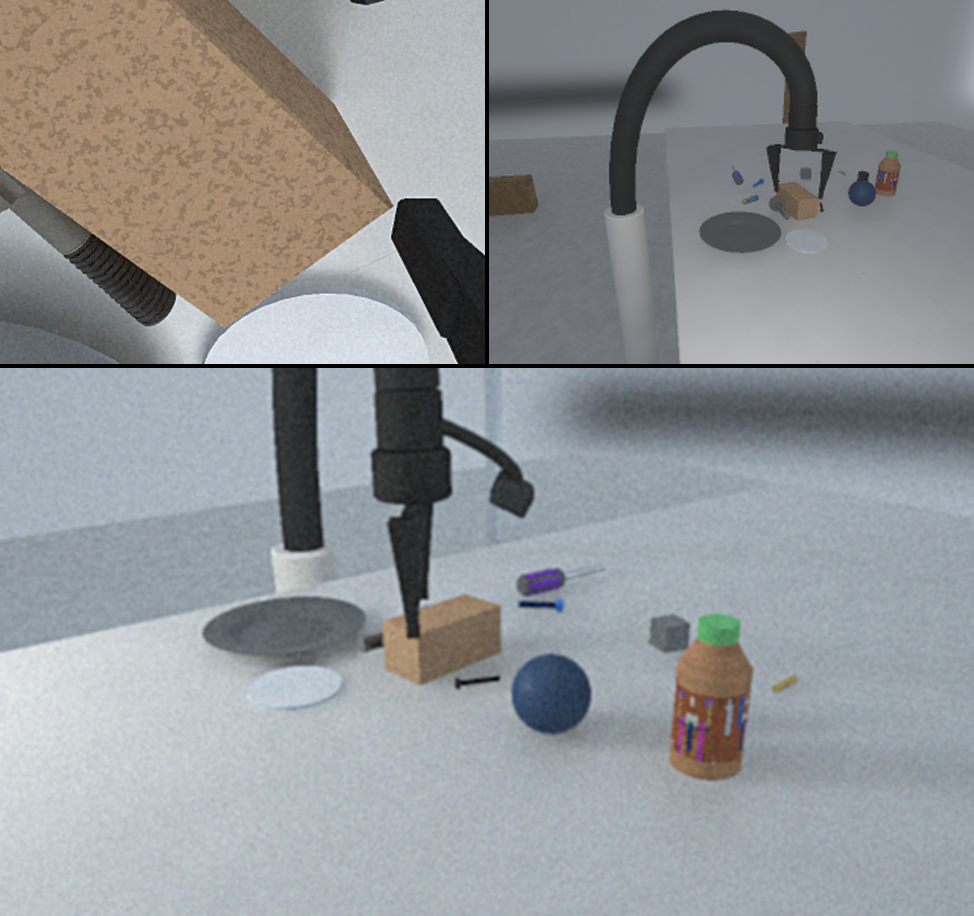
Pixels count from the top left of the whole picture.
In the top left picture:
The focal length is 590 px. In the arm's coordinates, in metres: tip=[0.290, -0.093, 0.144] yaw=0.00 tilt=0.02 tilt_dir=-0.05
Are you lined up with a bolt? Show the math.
Bolt: at (83, 249)
Going straight down, the gripper lands at: (171, 114)
Offset right in the picture ≈ -0.027 m
Offset up in the picture ≈ -0.030 m
Picture right, in the arm's axes = (cos(yaw), sin(yaw)) = (cos(0.00), sin(0.00)) = (1.000, 0.000)
Picture up, in the arm's axes = (-sin(yaw), cos(yaw)) = (0.000, 1.000)
Move = offset right × picture right + offset up × picture up = -0.027 × (1.000, 0.000) + (-0.030) × (0.000, 1.000) = (-0.027, -0.030) m
New position = tip + move = (0.290, -0.093) + (-0.027, -0.030) = (0.263, -0.123) m
Length of the move = √((-0.027)² + (-0.030)²) = 0.040 m
Lined up (within 0.02 m)? 0.040 ≥ 0.02, so no
